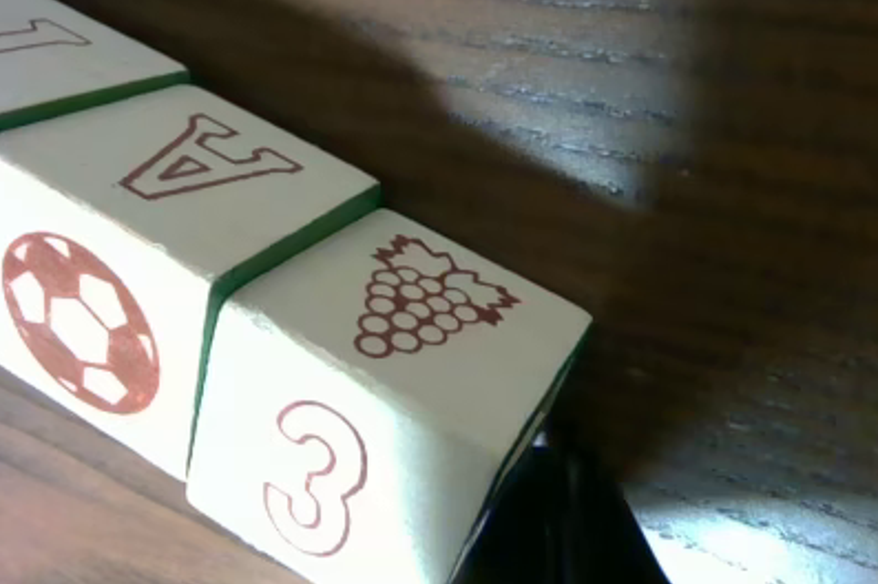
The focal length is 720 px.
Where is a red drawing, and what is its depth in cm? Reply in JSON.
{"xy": [82, 328], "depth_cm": 7.5}
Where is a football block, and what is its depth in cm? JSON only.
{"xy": [147, 197], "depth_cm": 7.3}
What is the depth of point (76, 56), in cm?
8.8
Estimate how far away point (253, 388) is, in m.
0.068
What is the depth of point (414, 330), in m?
0.072
